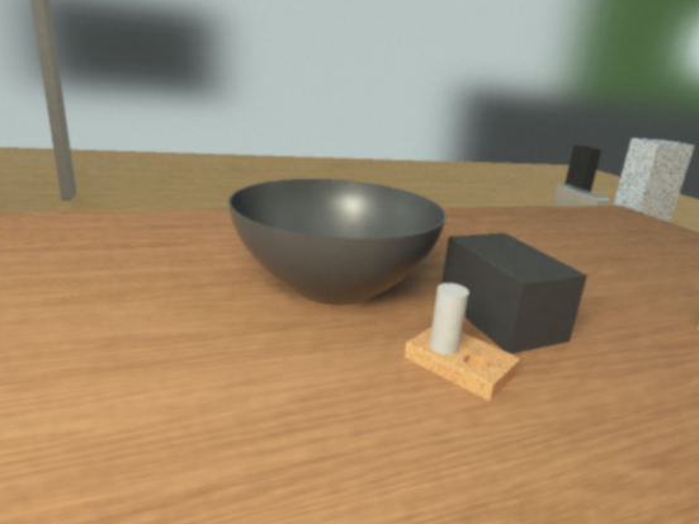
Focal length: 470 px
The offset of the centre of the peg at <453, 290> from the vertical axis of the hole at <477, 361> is 3 cm.
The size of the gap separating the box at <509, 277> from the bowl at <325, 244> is 1 cm.
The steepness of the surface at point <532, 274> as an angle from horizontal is 1 deg.
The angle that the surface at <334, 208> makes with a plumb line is 28 deg.
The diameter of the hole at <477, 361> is 2 cm.
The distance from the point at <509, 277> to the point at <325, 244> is 17 cm.
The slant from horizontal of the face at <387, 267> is 64 deg.
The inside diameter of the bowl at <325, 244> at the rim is 22 cm.
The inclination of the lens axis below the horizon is 22 deg.
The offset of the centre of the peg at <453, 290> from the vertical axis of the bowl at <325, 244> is 17 cm.
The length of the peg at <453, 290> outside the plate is 5 cm.
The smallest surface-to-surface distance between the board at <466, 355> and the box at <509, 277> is 2 cm.
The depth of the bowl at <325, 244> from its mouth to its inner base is 9 cm.
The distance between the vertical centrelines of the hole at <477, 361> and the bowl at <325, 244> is 21 cm.
